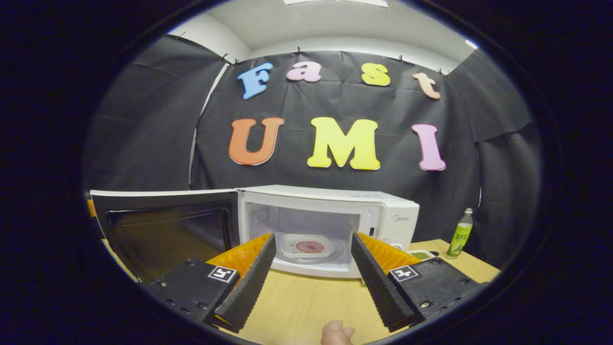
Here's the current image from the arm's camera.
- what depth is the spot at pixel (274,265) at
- 35.2 cm from the camera.
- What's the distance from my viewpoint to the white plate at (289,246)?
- Roughly 44.3 cm from the viewpoint.
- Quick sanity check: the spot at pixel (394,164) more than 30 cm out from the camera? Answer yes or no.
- Yes.
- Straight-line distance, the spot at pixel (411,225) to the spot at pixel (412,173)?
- Around 50.4 cm, point to point.
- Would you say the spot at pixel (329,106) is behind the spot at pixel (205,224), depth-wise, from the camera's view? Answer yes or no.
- Yes.
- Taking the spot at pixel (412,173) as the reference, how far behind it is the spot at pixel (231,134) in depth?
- About 15.1 cm further away.
